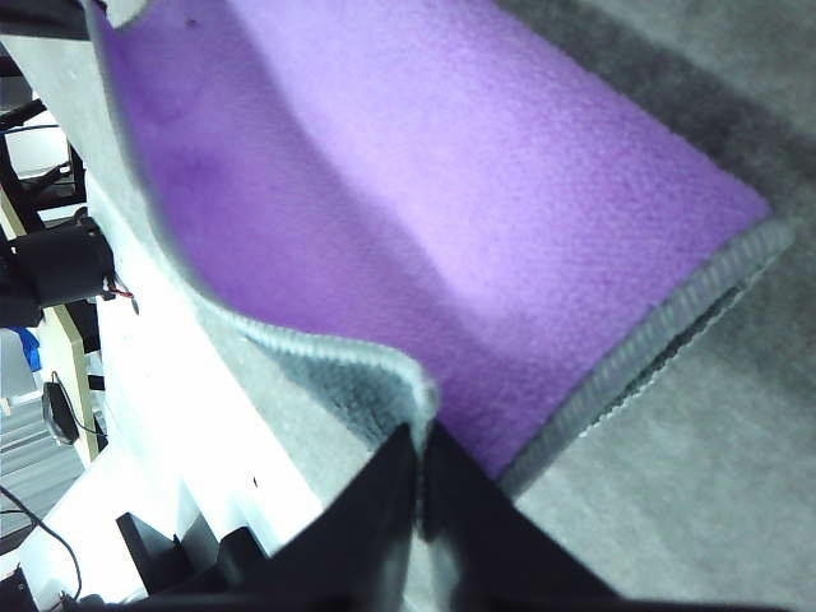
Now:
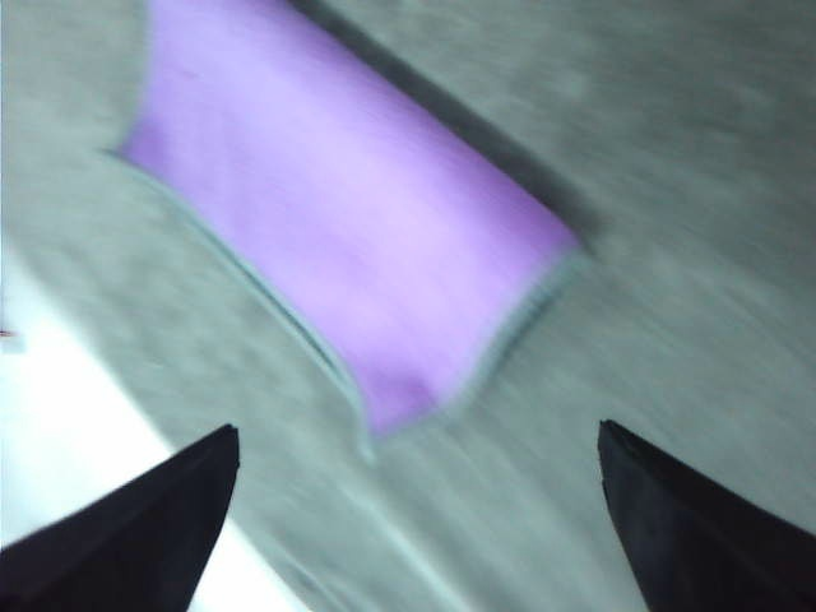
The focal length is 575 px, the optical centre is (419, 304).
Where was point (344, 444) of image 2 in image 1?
hidden
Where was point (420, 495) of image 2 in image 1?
hidden
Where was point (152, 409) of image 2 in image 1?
[243, 384]
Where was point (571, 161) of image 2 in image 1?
[783, 60]
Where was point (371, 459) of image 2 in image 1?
hidden
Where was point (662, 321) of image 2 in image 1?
out of view
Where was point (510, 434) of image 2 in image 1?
[652, 490]
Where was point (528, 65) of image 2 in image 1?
out of view
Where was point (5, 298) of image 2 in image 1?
[119, 260]
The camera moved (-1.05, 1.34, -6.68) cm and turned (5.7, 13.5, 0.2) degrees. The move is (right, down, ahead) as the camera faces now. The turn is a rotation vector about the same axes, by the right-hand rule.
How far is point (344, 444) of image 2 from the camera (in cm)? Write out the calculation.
Same point in image 1: hidden, so can't triangulate
Estimated depth ≈ 27.5 cm
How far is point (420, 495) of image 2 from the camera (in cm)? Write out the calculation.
Same point in image 1: hidden, so can't triangulate
Estimated depth ≈ 25.4 cm
